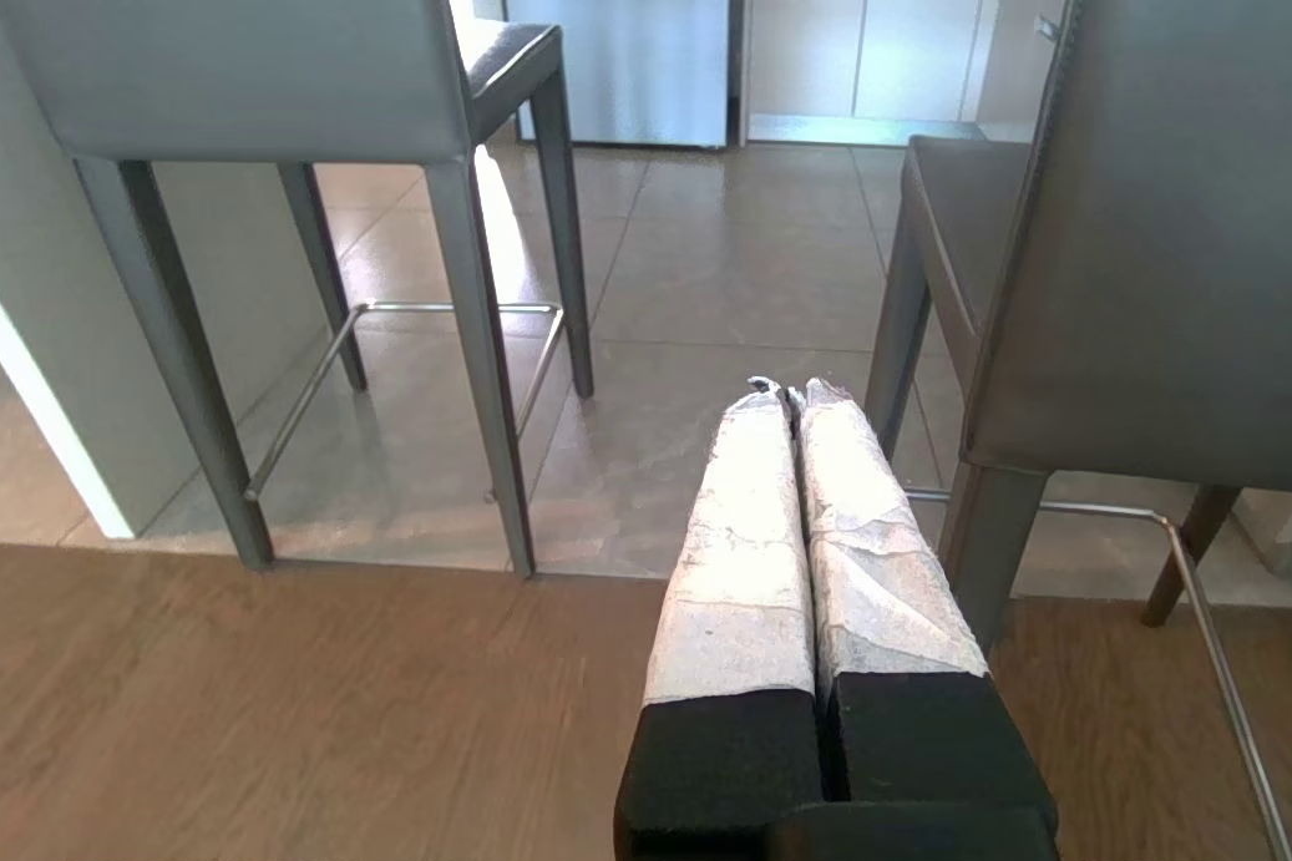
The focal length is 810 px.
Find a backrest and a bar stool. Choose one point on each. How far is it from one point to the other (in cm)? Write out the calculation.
Backrest: at (175, 79), depth ≈ 66.4 cm
Bar stool: at (285, 82), depth ≈ 66.5 cm
Difference in the image plane ≈ 9.3 cm
Depth difference = 66.5 − 66.4 = 0.1 cm
Distance = √(difference in the image plane² + depth difference²) = √(9.3² + 0.1²) = 9.3 cm
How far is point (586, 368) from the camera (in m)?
1.31
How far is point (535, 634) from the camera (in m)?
0.96
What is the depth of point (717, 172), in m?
2.25
